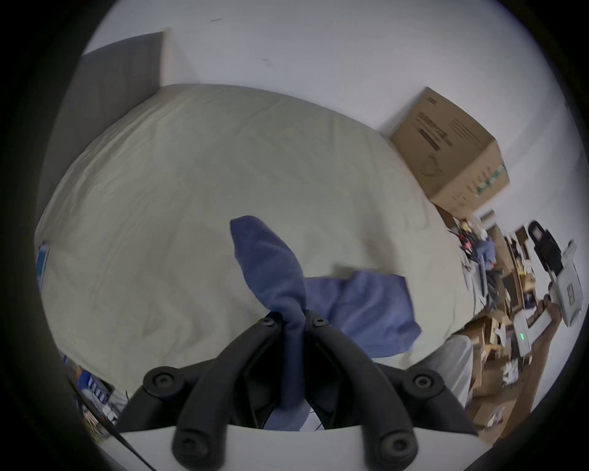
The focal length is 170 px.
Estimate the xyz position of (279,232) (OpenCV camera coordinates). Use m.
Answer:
(-0.030, -0.007, 0.334)

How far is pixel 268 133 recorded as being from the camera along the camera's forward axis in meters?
0.493

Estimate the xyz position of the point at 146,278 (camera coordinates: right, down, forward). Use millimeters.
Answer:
(-241, 69, 211)

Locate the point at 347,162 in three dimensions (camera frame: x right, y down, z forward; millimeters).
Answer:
(181, -253, 551)

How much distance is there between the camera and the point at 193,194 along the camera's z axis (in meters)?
0.310

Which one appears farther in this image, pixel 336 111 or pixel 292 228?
pixel 336 111

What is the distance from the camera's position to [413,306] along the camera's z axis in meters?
0.361

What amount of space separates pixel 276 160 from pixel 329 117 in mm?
562

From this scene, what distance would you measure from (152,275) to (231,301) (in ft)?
0.467

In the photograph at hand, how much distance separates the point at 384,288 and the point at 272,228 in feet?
0.852

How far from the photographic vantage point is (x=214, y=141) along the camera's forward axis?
403 mm

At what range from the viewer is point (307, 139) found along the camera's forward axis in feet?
1.785

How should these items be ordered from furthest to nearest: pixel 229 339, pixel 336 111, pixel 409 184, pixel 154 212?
pixel 336 111 → pixel 409 184 → pixel 154 212 → pixel 229 339

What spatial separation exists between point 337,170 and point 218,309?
1.586 ft

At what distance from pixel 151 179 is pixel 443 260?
0.950 metres

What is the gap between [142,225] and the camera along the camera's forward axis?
24.4 cm

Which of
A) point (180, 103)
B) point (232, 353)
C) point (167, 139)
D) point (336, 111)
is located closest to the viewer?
point (232, 353)

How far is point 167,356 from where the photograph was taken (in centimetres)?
16.9

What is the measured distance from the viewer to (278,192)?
15.05 inches

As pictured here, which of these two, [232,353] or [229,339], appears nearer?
[232,353]

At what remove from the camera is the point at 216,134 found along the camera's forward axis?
16.59 inches

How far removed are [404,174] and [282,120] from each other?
2.064 ft

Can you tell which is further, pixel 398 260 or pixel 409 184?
pixel 409 184
